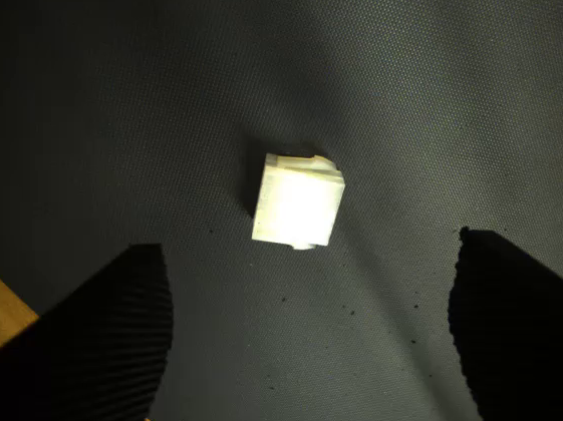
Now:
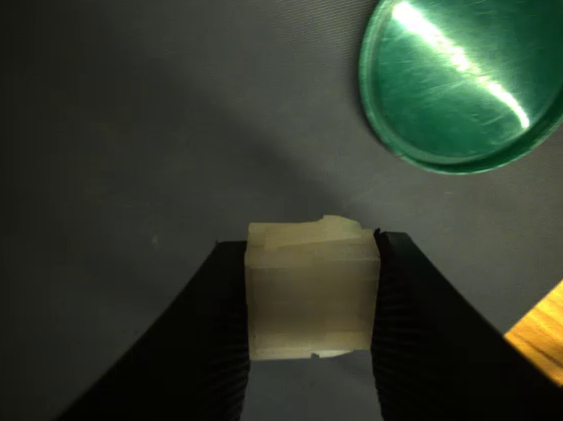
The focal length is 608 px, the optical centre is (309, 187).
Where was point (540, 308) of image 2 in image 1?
out of view
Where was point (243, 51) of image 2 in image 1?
out of view
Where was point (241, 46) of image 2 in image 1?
out of view
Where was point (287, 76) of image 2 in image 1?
out of view
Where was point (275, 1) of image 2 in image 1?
out of view
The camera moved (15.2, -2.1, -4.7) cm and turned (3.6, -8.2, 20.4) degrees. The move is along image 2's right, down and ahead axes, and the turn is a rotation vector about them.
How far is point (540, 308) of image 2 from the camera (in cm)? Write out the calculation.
Same point in image 1: out of view, so can't triangulate
Estimated depth ≈ 27.3 cm
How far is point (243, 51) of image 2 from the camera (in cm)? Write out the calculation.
Same point in image 1: out of view, so can't triangulate
Estimated depth ≈ 22.5 cm
